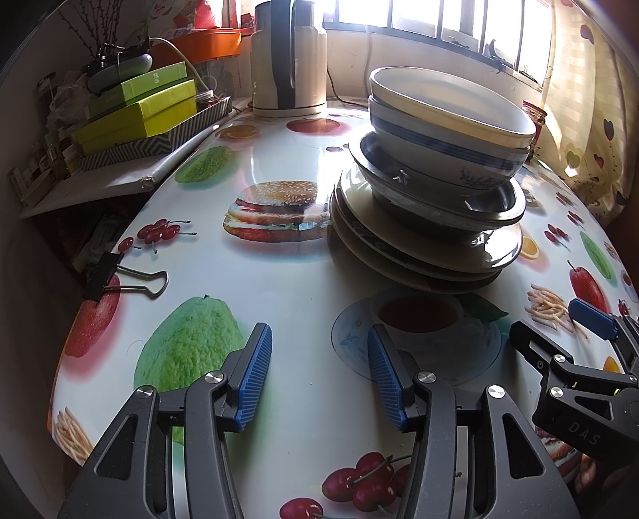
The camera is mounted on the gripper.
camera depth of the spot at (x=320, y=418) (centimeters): 9.9
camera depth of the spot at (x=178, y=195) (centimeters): 21.4
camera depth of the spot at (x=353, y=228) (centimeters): 14.4
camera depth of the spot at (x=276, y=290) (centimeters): 14.6
